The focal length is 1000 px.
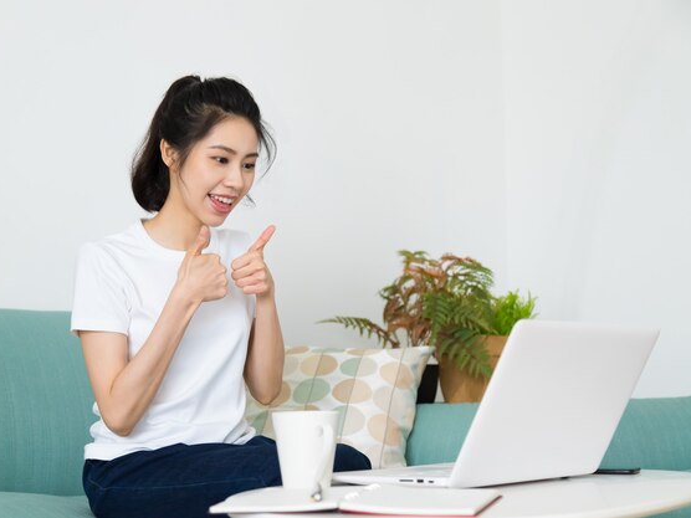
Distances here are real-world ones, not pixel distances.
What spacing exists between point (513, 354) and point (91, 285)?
2.93ft

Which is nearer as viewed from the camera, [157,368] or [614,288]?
[157,368]

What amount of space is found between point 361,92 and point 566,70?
0.73 metres

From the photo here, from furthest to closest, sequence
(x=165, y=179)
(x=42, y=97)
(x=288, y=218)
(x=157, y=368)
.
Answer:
(x=288, y=218) > (x=42, y=97) > (x=165, y=179) > (x=157, y=368)

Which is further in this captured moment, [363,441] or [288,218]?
[288,218]

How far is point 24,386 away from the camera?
6.49 ft

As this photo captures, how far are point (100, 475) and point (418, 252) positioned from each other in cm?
129

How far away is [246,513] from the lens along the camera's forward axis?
0.94 meters

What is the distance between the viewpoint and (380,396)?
2.21 m

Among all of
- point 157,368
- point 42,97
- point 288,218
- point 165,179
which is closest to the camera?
point 157,368

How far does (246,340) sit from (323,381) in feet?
1.49

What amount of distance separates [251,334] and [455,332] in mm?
769

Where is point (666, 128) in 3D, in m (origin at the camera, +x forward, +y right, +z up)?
(3.01, 0.97, 0.39)

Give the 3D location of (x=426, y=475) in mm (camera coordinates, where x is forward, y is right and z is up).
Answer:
(1194, 97, -258)

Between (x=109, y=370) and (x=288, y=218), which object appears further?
(x=288, y=218)

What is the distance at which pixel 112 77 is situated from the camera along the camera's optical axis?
257cm

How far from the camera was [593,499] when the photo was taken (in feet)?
3.34

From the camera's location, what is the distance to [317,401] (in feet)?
7.26

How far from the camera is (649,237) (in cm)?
304

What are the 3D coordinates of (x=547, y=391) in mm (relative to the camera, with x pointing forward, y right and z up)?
(1126, 227, -150)

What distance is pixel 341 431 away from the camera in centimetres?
218

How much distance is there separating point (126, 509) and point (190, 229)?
57 centimetres

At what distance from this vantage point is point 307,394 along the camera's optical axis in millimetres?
2230
